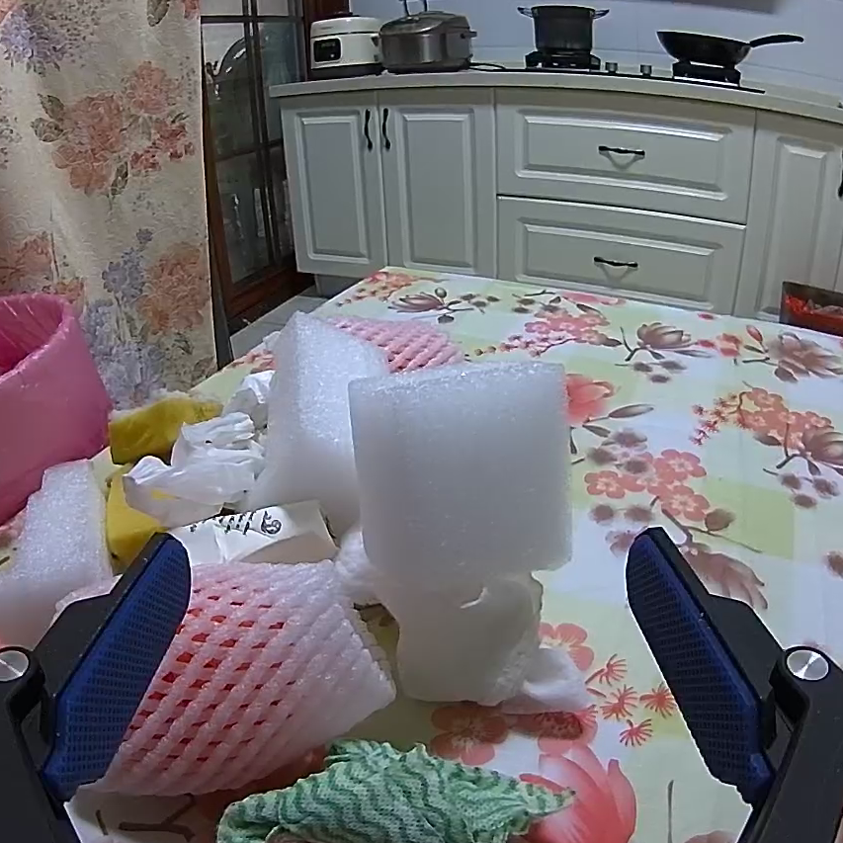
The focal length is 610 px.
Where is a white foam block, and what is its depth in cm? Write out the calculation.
Position in the image: (463, 457)
Opposite edges: (455, 366), (473, 583)
Size in the image = √((473 - 455)² + (583 - 366)²) = 218 px
Real size ≈ 6.9 cm
Distance from the camera = focal length × real size / size in the image = 610 × 6.9 / 218 = 19.3 cm
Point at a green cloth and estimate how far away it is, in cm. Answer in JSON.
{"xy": [425, 813], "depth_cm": 14.7}
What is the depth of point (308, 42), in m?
2.013
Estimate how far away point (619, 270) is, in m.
1.678
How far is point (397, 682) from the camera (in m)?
0.219
